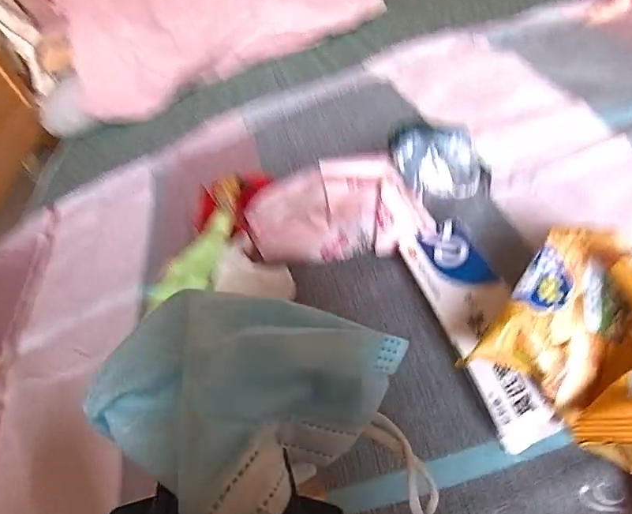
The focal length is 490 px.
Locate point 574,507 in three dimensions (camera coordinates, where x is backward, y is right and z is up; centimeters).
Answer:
(-16.3, 11.4, -9.6)

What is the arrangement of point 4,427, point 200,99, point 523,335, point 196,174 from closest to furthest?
point 523,335, point 4,427, point 196,174, point 200,99

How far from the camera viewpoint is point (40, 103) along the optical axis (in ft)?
2.59

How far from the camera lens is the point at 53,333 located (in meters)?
0.37

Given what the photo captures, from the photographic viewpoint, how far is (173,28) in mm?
660

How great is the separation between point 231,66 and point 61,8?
35.2 cm

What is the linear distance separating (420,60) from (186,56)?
34.4 cm

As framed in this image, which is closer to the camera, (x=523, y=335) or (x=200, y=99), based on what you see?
(x=523, y=335)

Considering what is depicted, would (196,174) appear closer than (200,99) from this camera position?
Yes

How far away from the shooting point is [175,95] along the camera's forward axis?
2.259 ft

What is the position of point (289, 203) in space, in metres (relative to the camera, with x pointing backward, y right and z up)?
(-0.320, -0.017, 0.035)

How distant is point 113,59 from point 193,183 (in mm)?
355

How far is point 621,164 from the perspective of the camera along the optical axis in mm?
293

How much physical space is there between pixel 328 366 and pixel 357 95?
426 millimetres

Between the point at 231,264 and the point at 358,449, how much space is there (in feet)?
0.43

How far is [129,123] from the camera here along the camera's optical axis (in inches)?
27.80

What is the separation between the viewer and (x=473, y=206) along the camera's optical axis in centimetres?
30.9

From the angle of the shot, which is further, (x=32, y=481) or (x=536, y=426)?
(x=32, y=481)

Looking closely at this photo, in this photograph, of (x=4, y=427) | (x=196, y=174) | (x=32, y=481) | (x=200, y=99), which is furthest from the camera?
(x=200, y=99)

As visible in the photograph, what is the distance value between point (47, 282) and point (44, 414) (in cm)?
18.0

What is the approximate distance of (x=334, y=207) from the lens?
0.29 meters

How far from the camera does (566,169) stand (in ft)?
1.00

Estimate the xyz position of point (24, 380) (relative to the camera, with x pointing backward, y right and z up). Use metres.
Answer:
(-0.339, -0.239, -0.096)
